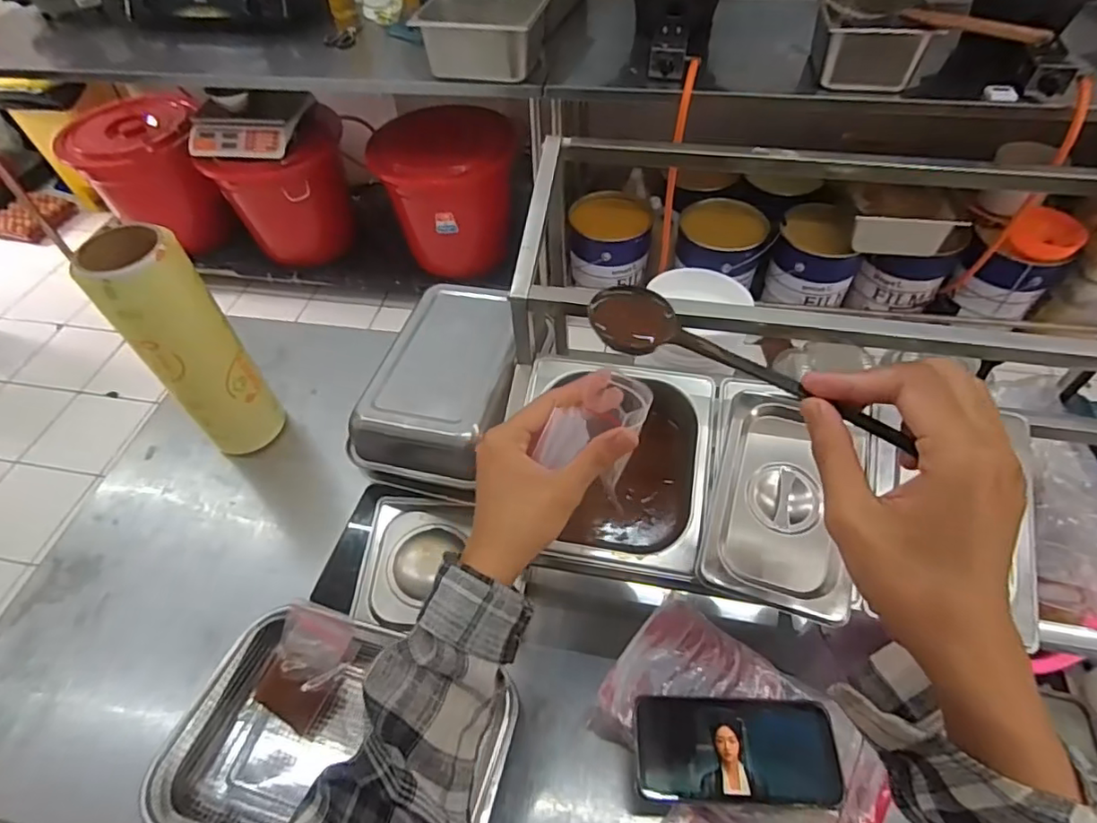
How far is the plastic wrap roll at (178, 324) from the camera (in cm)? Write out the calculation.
Edge pixels: (98, 230), (276, 438)
Physical span across the view ≈ 33.1 cm
Apparent span = √((276 - 98)² + (438 - 230)²) = 274 px
Focal length ≈ 580 px
Depth = focal length · physical span / apparent span = 580 · 33.1 / 274 = 70.1 cm
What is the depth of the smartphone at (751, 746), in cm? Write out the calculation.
Edge pixels: (636, 751), (839, 758)
Physical span across the view ≈ 17.3 cm
Apparent span = √((839 - 636)² + (758 - 751)²) = 203 px
Depth = focal length · physical span / apparent span = 580 · 17.3 / 203 = 49.4 cm
